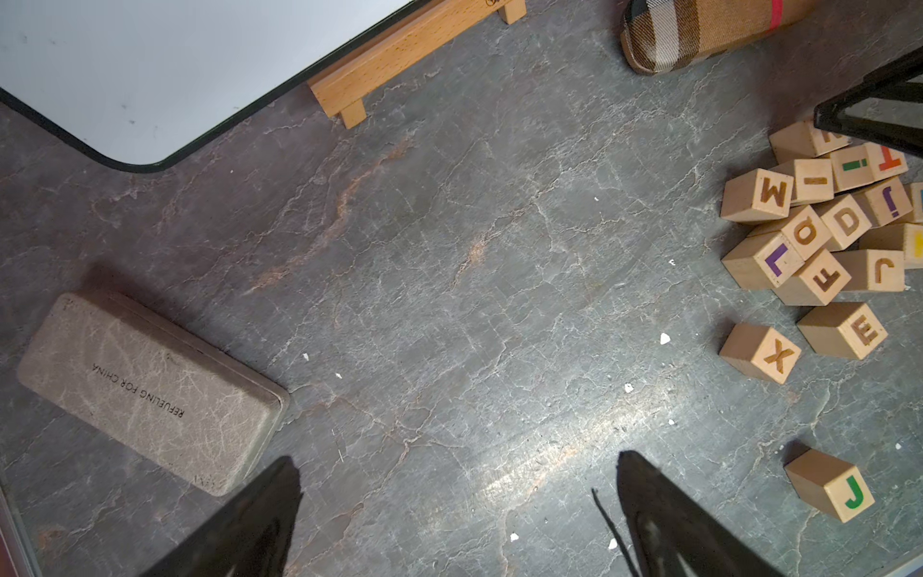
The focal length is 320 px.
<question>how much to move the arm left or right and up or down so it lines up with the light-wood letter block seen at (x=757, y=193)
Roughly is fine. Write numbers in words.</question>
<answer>right: nine inches / up: one inch</answer>
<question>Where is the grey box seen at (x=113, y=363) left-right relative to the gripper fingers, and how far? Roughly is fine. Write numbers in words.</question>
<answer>left: nine inches</answer>
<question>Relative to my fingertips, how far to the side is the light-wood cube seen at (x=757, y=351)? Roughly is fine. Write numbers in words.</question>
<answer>right: nine inches</answer>
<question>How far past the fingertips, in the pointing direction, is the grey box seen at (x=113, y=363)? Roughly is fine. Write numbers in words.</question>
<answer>four inches</answer>
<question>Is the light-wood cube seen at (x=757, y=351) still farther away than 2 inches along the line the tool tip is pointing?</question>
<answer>yes</answer>
